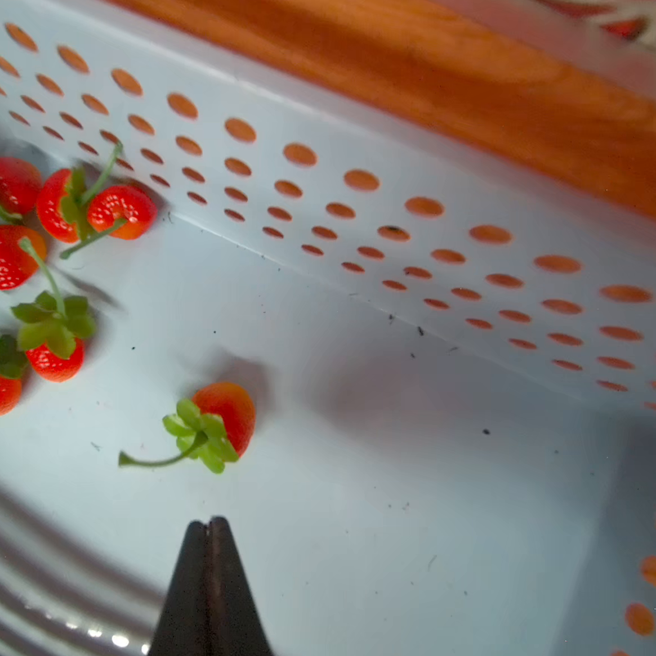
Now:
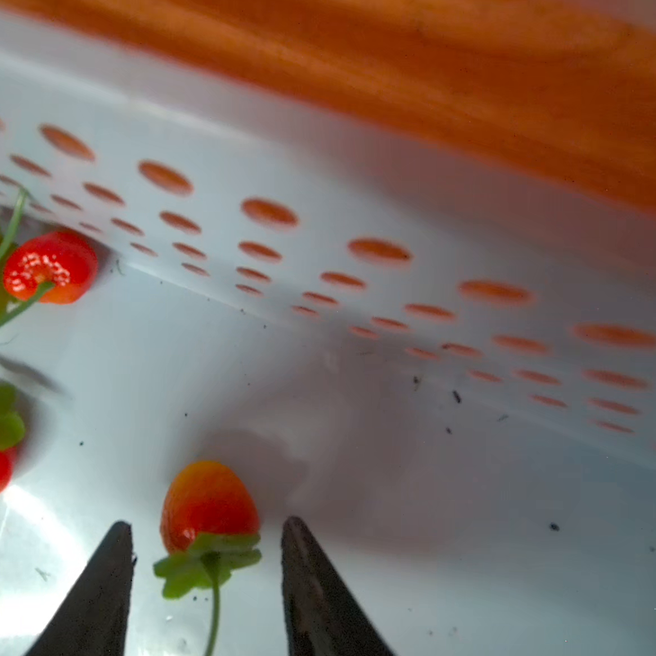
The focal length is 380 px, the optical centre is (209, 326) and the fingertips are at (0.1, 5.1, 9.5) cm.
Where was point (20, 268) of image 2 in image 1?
[103, 206]
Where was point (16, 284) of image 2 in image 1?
[99, 218]
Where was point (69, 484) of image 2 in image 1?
[121, 378]
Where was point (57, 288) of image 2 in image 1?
[127, 224]
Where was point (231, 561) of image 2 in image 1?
[228, 453]
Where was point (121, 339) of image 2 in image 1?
[169, 271]
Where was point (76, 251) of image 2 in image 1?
[143, 199]
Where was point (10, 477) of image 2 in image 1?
[80, 366]
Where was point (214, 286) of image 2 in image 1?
[246, 232]
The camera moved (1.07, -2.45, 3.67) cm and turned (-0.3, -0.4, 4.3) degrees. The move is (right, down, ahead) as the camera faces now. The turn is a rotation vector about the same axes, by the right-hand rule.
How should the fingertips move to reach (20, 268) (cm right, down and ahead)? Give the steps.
Match in image 1: (103, 206)
Lens distortion: small
With the camera's turn undone = (103, 206) rotated by (0.3, 0.4, -4.3) degrees = (97, 212)
Shift in x = 97 - 20 = 77 px
Pixels from centre = 97 - 209 = -112 px
Depth = (focal length · move right - pixels from centre · move ahead) / shift = (380 · 1.07 - (-112) · 3.67) / 77 = (406.6 - (-411.04)) / 77 = 817.64 / 77 = 10.6 cm
Right of the camera = (x - centre x) · depth / focal length = (20 - 209) · 10.6 / 380 = -5.3 cm
Down from the camera = (y - centre y) · depth / focal length = (268 - 326) · 10.6 / 380 = -1.6 cm
Offset = (right, down, depth) - fingertips = (-5.3, -1.6, 10.6) - (0.1, 5.1, 9.5) = (-5.4, -6.7, 1.1) cm
Is that point where the fingertips would close? no
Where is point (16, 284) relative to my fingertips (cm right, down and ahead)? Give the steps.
Match in image 1: (99, 218)
Lens distortion: small
With the camera's turn undone = (99, 218) rotated by (0.3, 0.4, -4.3) degrees = (94, 225)
Shift in x = 94 - 16 = 78 px
Pixels from centre = 94 - 209 = -115 px
Depth = (focal length · move right - pixels from centre · move ahead) / shift = (380 · 1.07 - (-115) · 3.67) / 78 = (406.6 - (-422.05)) / 78 = 828.65 / 78 = 10.6 cm
Right of the camera = (x - centre x) · depth / focal length = (16 - 209) · 10.6 / 380 = -5.4 cm
Down from the camera = (y - centre y) · depth / focal length = (284 - 326) · 10.6 / 380 = -1.2 cm
Offset = (right, down, depth) - fingertips = (-5.4, -1.2, 10.6) - (0.1, 5.1, 9.5) = (-5.5, -6.3, 1.1) cm
Is that point where the fingertips would close? no
